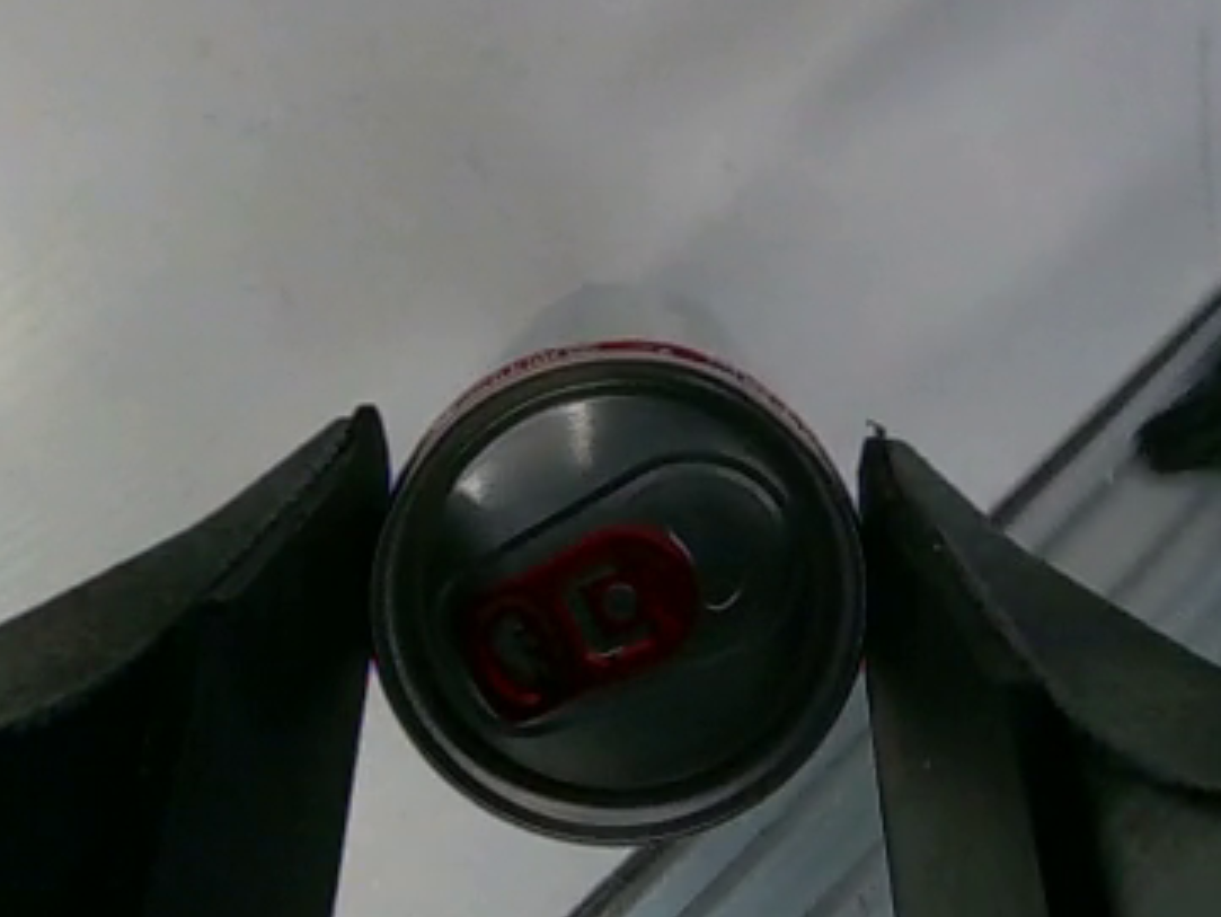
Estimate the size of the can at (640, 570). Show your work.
Actual size ≈ 5.1 cm
Endpoints: (442, 769), (794, 418)
Apparent size = √((794 - 442)² + (769 - 418)²) = 497 px
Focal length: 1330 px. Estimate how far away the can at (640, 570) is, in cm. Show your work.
Distance from the camera = focal length · actual size / apparent size = 1330 · 5.1 / 497 = 13.6 cm
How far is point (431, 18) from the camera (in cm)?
37.0
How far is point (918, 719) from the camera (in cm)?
11.1
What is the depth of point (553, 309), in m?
0.377
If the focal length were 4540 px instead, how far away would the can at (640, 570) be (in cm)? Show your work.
Distance from the camera = focal length · actual size / apparent size = 4540 · 5.1 / 497 = 46.6 cm
